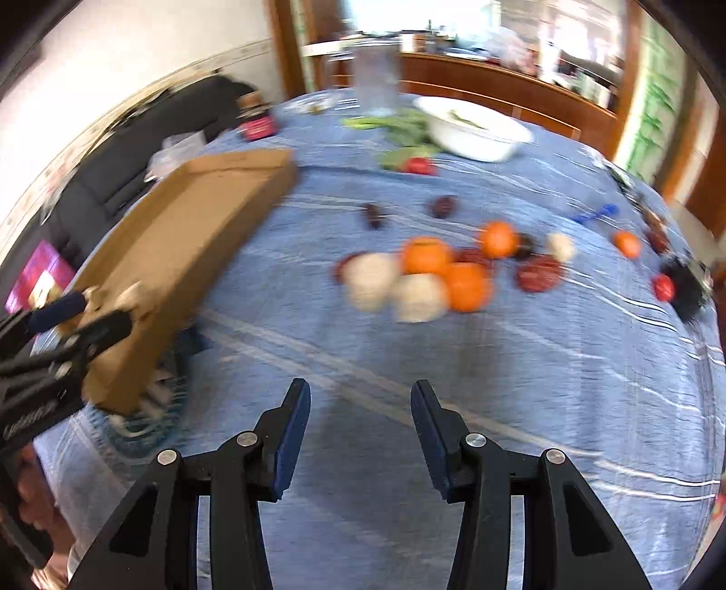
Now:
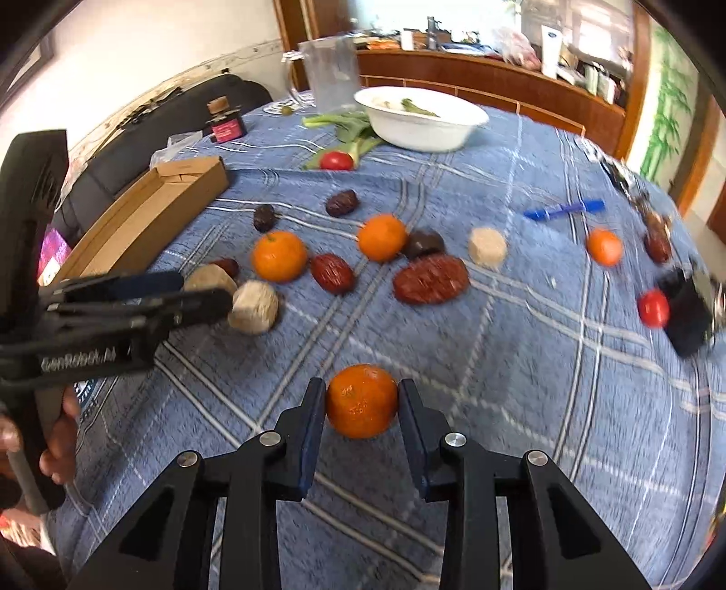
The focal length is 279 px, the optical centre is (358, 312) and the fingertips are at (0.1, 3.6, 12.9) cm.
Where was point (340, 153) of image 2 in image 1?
[422, 158]
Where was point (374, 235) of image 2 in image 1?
[498, 238]
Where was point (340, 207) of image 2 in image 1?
[447, 210]
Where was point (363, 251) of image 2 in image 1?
[486, 250]
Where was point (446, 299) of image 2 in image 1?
[552, 287]
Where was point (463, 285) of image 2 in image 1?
[556, 276]
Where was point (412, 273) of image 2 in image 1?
[528, 268]
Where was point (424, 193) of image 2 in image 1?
[502, 200]
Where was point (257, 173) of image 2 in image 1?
[326, 170]
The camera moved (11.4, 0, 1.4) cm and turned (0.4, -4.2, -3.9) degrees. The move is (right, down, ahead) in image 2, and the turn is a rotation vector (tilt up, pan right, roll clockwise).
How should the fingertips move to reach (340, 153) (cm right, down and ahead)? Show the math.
Match in image 1: (422, 158)
Lens distortion: too large to triangulate
Depth ≈ 23.4 cm
Right of the camera ≈ -1.7 cm
Down from the camera ≈ -15.2 cm
Offset = (right, down, depth) − fingertips = (-1.7, -15.2, 23.4) − (0.1, 3.6, 12.9) = (-1.8, -18.8, 10.5) cm
If I closed now, would that point be between the fingertips? no
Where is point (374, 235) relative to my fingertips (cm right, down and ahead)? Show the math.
Match in image 1: (498, 238)
Lens distortion: too large to triangulate
Depth ≈ 16.5 cm
Right of the camera ≈ 0.9 cm
Down from the camera ≈ -4.7 cm
Offset = (right, down, depth) − fingertips = (0.9, -4.7, 16.5) − (0.1, 3.6, 12.9) = (0.8, -8.3, 3.6) cm
If I closed now, would that point be between the fingertips? no
